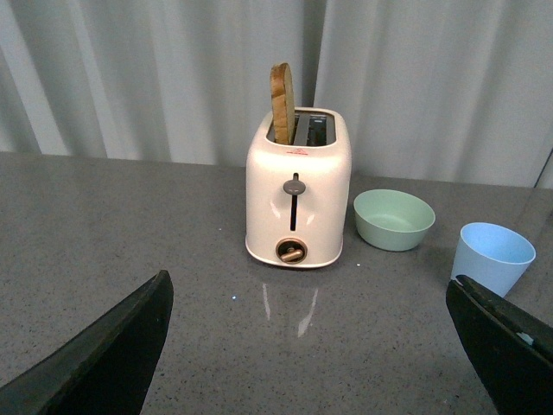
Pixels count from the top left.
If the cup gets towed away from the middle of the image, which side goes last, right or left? left
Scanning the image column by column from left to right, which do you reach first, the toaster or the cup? the toaster
